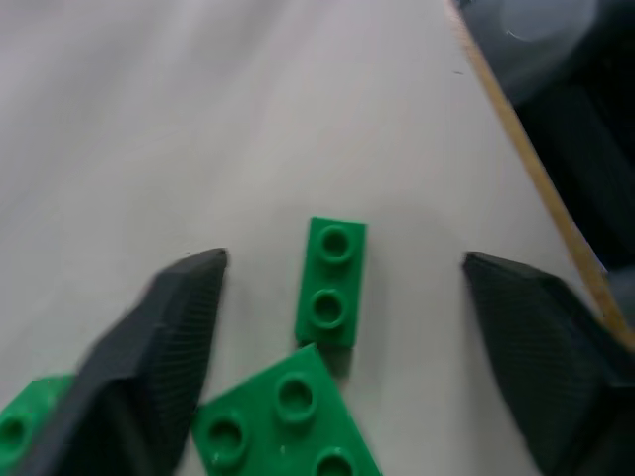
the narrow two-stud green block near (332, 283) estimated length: 3 centimeters.
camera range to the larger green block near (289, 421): 8 centimeters.
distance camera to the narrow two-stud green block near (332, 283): 10 centimeters.
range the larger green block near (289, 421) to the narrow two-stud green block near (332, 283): 3 centimeters.
